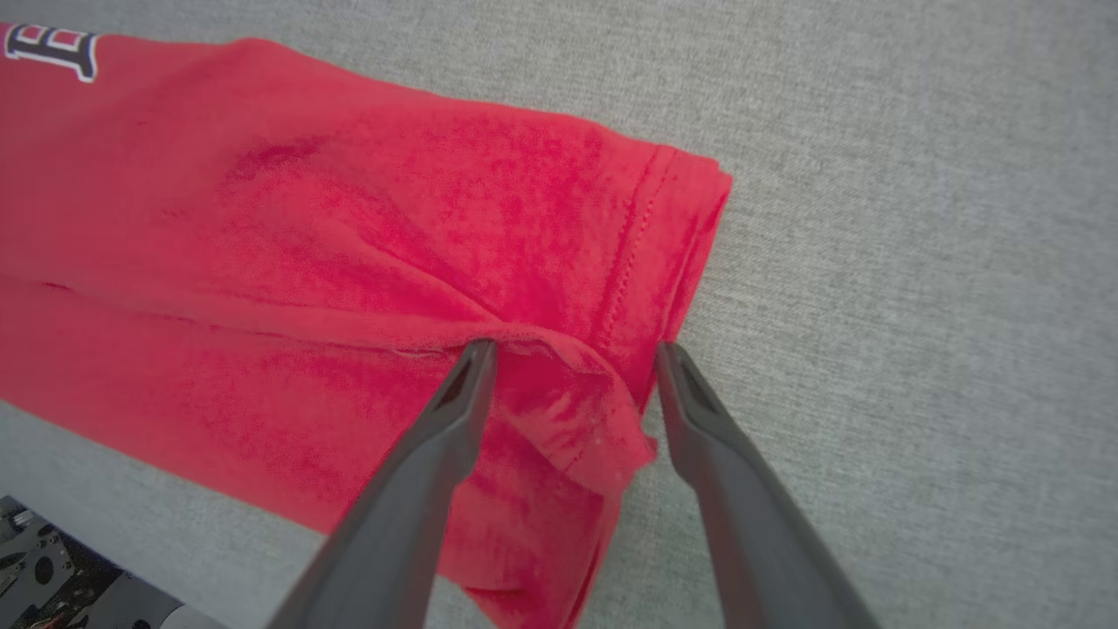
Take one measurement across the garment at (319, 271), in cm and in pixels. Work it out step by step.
True span ≈ 13.9 cm
Opposite edges: (254, 503), (374, 80)
Span in pixels = √((374 - 254)² + (503 - 80)²) = 440 px
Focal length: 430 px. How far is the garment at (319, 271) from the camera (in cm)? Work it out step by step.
Depth = focal length × true span / span in pixels = 430 × 13.9 / 440 = 13.6 cm
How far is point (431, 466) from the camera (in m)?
0.073
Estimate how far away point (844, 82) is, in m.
0.118
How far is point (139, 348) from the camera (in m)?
0.143
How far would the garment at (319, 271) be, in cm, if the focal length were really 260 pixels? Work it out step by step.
Depth = focal length × true span / span in pixels = 260 × 13.9 / 440 = 8.2 cm
